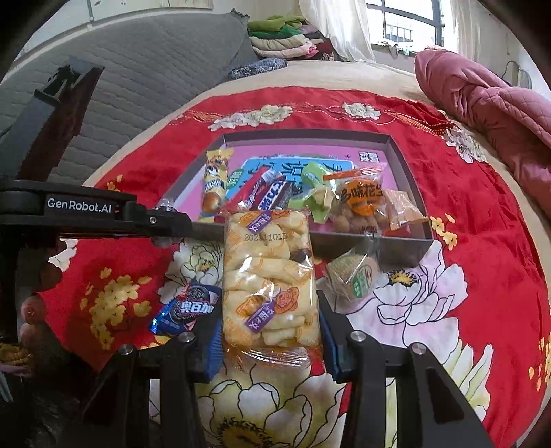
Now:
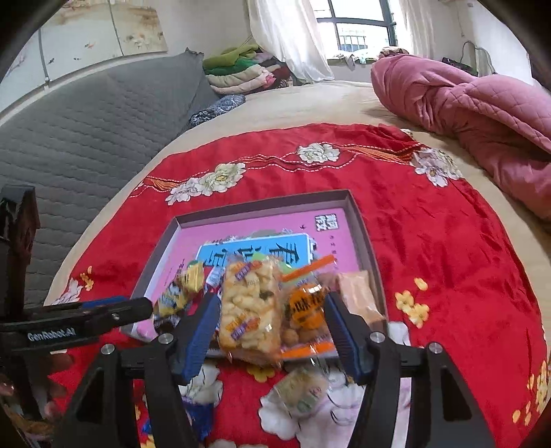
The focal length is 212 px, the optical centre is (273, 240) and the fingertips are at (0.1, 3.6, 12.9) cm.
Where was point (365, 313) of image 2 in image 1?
[410, 212]
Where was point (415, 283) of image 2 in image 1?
[445, 215]
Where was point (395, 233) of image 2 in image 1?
[427, 175]
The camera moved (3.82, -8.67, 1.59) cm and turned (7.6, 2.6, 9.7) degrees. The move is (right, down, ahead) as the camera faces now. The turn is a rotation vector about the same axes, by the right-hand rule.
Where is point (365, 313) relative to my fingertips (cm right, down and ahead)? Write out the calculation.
Same point in image 1: (410, 212)
Lens distortion: too large to triangulate
Depth ≈ 16.1 cm
Right of the camera ≈ 7.9 cm
Down from the camera ≈ 6.2 cm
From the fingertips = (right, down, depth) - fingertips = (7.9, 6.2, 16.1) - (0.1, 3.6, 12.9) = (7.8, 2.6, 3.2) cm
Would the fingertips close on that exact spot? no
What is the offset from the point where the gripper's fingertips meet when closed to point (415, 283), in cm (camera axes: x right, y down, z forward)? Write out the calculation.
Same point in image 1: (445, 215)
Lens distortion: too large to triangulate
Depth ≈ 19.3 cm
Right of the camera ≈ 15.8 cm
Down from the camera ≈ 4.7 cm
From the fingertips = (right, down, depth) - fingertips = (15.8, 4.7, 19.3) - (0.1, 3.6, 12.9) = (15.7, 1.1, 6.4) cm
Would the fingertips close on that exact spot? no
